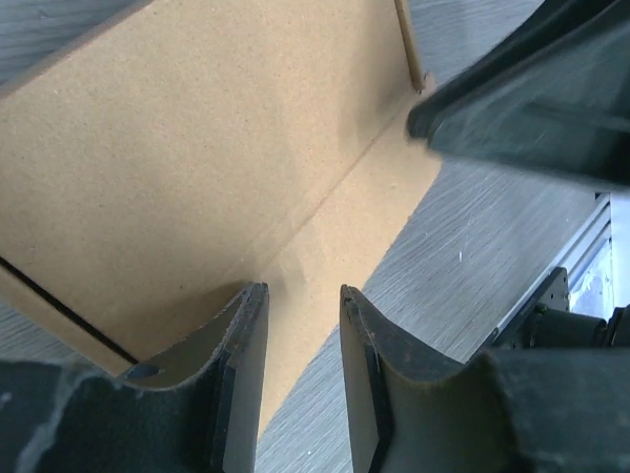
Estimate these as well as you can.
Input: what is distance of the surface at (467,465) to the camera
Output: Approximately 4.2 centimeters.
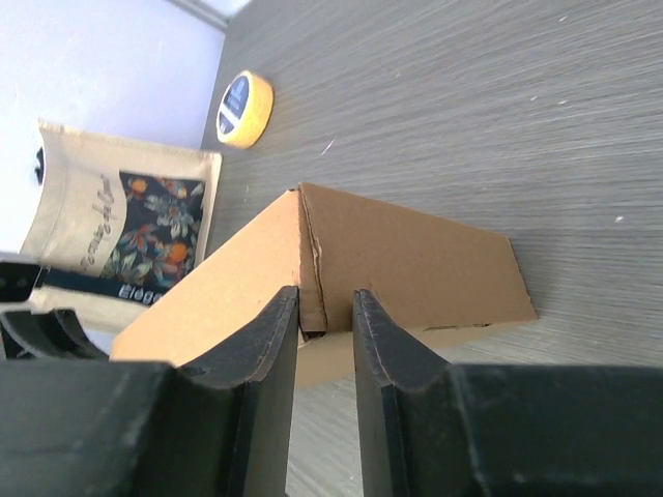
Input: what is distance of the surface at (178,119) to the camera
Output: Approximately 83.2 centimeters.
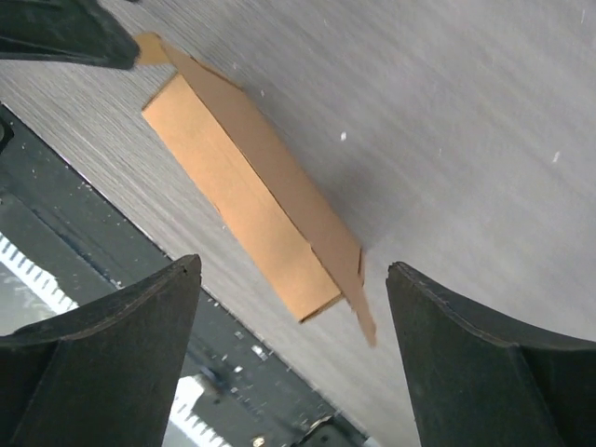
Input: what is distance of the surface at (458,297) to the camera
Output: Approximately 10.2 centimeters.
